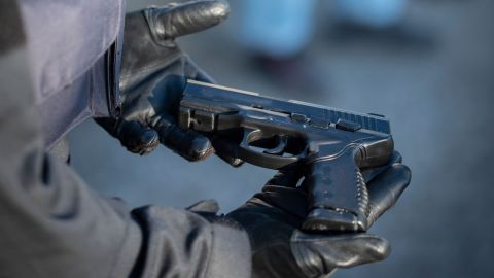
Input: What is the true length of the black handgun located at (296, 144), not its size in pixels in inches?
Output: It measures roughly 6.9 in.
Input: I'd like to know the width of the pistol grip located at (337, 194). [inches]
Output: Close to 1.9 in.
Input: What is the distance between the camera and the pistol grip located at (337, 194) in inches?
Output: The pistol grip located at (337, 194) sits about 34.0 in away.
